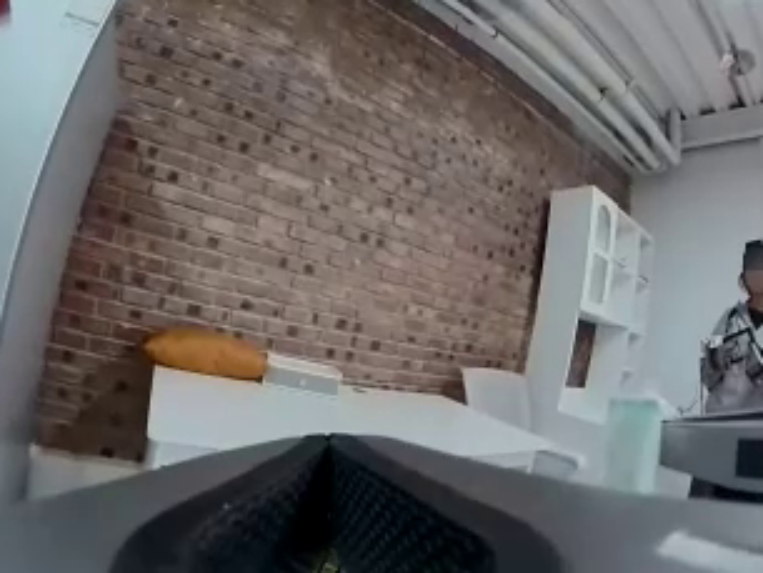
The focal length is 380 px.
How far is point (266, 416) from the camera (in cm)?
87.7
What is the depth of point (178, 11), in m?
1.190
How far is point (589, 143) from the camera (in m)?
2.451
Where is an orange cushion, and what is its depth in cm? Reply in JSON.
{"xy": [201, 351], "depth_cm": 106.3}
